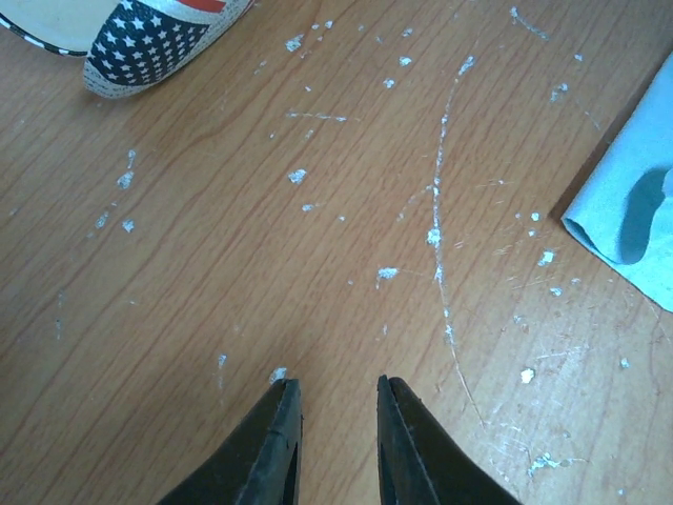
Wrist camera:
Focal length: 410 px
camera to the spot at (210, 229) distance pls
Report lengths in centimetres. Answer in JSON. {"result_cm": 13.9}
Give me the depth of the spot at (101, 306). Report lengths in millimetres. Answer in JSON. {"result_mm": 131}
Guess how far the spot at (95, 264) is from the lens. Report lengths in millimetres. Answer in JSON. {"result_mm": 134}
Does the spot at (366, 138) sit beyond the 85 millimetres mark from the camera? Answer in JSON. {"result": true}
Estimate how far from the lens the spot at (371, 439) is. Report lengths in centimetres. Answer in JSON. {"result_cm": 12.5}
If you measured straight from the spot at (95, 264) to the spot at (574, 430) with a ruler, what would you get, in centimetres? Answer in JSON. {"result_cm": 16.3}
